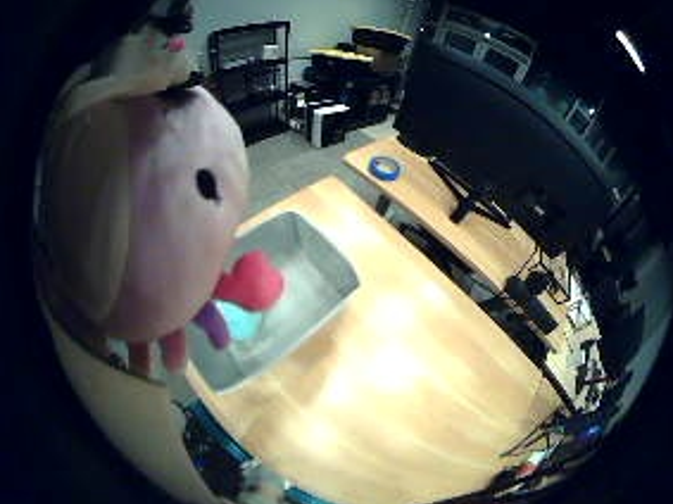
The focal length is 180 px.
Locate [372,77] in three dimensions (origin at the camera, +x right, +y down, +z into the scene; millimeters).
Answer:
(441, -2355, 1665)

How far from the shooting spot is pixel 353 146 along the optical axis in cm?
197.4

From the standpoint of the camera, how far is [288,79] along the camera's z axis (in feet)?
5.680

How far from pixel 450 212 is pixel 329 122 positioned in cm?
178.0

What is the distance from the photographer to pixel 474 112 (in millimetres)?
316

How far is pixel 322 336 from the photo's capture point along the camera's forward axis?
42.3 centimetres

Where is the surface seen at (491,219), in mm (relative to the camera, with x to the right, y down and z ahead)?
(608, -103, 541)

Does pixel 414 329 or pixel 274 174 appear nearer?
pixel 414 329

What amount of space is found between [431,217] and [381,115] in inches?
106.80

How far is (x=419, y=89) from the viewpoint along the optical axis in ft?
1.278

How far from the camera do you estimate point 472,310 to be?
0.461 meters

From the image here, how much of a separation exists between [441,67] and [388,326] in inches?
30.21

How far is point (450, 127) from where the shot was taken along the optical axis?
40.0 cm

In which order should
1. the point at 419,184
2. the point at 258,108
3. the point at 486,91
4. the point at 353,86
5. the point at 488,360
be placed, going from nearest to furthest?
the point at 486,91
the point at 488,360
the point at 419,184
the point at 353,86
the point at 258,108

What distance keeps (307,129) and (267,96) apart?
68.2 centimetres

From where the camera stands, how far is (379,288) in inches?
19.04

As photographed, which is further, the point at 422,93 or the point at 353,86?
the point at 353,86

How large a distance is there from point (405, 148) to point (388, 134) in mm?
2047

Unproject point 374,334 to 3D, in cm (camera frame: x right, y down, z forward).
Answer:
(9.1, 20.9, 43.2)

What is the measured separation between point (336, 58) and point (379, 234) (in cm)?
238.9

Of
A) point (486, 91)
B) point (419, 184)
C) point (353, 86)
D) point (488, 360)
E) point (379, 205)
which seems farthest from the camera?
point (353, 86)

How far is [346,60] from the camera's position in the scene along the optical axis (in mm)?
1389

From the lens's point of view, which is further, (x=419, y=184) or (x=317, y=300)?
(x=419, y=184)
